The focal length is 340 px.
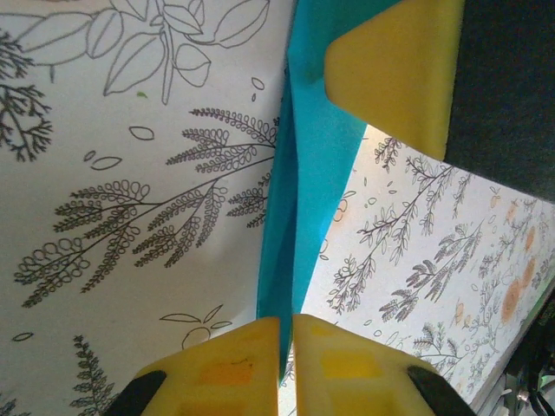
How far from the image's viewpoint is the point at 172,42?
77 millimetres

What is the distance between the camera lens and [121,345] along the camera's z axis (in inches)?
3.23

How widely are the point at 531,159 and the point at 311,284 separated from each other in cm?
7.7

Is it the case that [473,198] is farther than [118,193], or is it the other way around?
[473,198]

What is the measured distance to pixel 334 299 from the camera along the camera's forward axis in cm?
13.2

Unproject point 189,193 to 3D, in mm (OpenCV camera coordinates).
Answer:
(-23, -4, 86)

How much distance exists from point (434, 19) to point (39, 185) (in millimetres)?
84

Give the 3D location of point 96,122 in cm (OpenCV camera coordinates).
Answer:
(-3.9, -1.8, 7.0)

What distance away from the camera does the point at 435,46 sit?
0.066m

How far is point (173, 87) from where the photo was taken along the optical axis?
3.11 inches

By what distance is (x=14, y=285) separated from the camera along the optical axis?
66 mm

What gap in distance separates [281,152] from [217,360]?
0.059m

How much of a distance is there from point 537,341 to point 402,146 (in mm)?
337

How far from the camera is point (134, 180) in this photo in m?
0.077

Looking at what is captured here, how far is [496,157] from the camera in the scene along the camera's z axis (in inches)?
2.69

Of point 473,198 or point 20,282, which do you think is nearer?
point 20,282

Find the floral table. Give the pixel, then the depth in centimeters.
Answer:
(130,217), 7.8 centimeters
